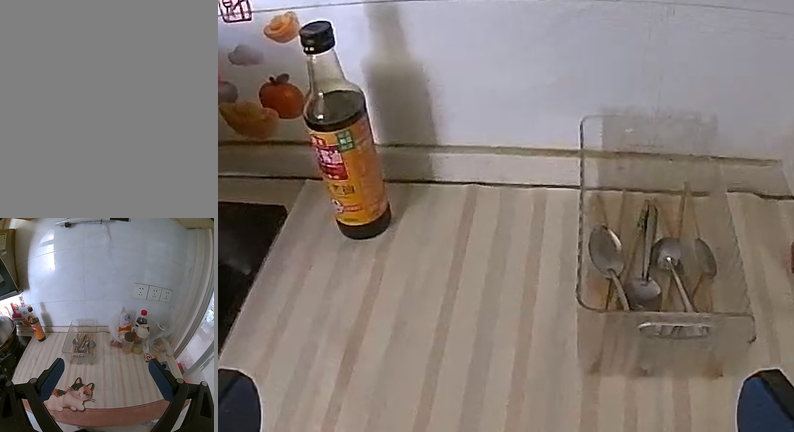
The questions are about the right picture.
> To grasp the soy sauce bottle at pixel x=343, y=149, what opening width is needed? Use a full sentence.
The physical width of the soy sauce bottle at pixel x=343, y=149 comes out to 6.3 cm.
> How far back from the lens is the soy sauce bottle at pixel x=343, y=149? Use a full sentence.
The distance between the camera and the soy sauce bottle at pixel x=343, y=149 comes out to 56.3 cm.
